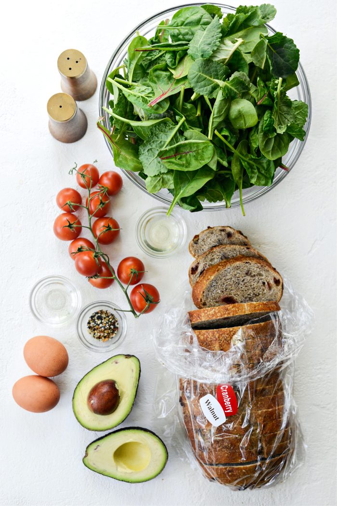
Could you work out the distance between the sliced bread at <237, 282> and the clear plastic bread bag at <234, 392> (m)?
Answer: Around 0.137 m, point to point.
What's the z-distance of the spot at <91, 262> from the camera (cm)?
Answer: The camera is 85.6 cm from the spot at <91, 262>.
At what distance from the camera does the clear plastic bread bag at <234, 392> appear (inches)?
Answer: Depth: 31.1 in.
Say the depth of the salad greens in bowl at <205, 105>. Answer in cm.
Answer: That's 73.5 cm.
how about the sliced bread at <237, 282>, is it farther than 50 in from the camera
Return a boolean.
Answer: False
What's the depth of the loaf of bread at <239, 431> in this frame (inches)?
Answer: The camera is 31.1 in from the loaf of bread at <239, 431>.
